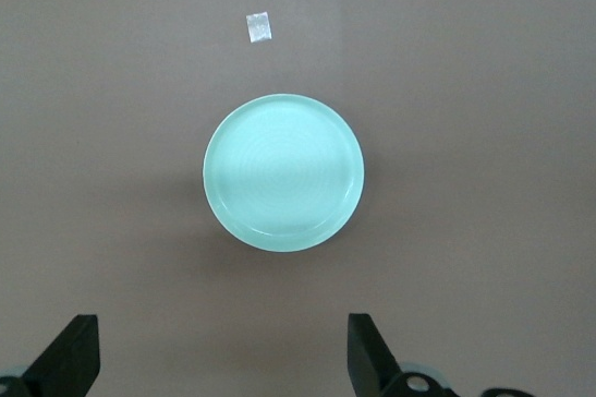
is the plate over 0.3 m wide
Options: No | Yes
-> No
Say the depth of the plate.
Options: 0.494 m | 2.153 m | 4.492 m | 1.031 m
-> 0.494 m
